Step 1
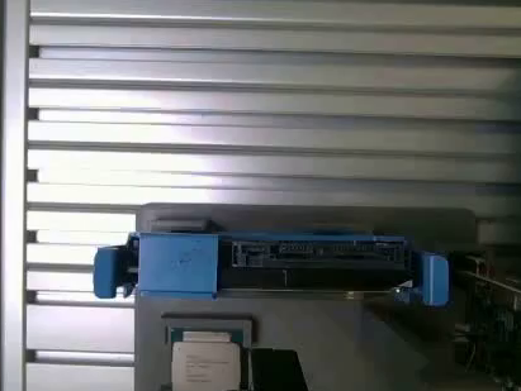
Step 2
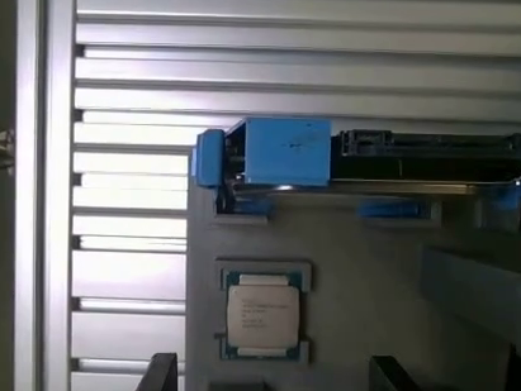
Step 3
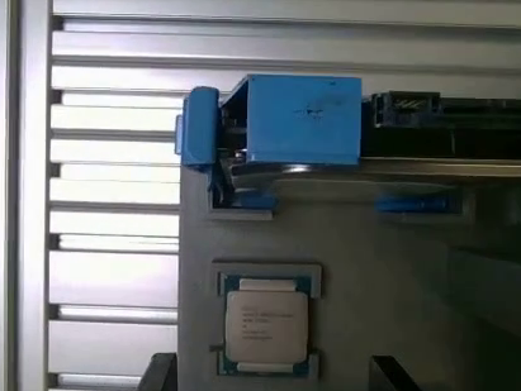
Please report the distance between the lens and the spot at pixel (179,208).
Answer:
around 0.268 m
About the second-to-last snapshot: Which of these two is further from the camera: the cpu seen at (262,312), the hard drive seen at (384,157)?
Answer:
the cpu
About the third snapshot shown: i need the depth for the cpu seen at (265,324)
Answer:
around 0.254 m
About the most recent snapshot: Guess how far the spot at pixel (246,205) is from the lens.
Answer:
around 0.256 m
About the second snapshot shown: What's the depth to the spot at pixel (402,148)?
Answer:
around 0.159 m
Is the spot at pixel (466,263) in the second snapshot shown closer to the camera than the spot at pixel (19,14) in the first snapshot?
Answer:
yep
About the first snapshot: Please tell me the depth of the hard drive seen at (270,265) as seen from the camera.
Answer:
around 0.167 m
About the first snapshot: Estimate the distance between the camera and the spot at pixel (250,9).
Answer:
around 0.325 m
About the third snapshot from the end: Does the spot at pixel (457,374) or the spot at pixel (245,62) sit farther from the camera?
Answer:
the spot at pixel (245,62)
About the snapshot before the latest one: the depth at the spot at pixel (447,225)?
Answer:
around 0.309 m
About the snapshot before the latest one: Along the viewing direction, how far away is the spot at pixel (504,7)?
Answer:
around 0.320 m
